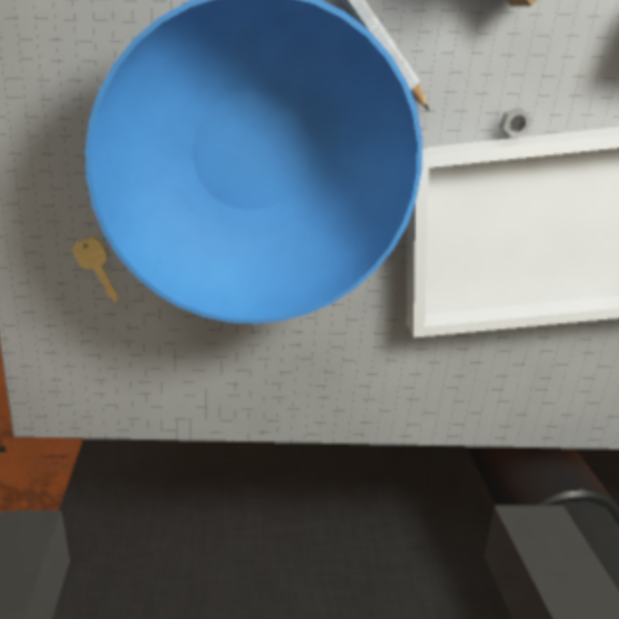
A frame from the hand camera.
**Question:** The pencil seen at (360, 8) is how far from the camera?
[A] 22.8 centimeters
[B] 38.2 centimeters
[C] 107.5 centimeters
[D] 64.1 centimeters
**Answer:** B

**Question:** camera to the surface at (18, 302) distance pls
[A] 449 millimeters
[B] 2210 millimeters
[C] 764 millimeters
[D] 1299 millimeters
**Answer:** A

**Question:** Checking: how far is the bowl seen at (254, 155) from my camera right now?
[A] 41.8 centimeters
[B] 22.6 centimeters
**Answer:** A

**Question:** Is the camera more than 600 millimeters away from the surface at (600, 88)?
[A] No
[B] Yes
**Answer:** A

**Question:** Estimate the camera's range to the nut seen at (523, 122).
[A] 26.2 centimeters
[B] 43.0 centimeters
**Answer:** B

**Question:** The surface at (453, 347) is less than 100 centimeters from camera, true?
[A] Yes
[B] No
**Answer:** A

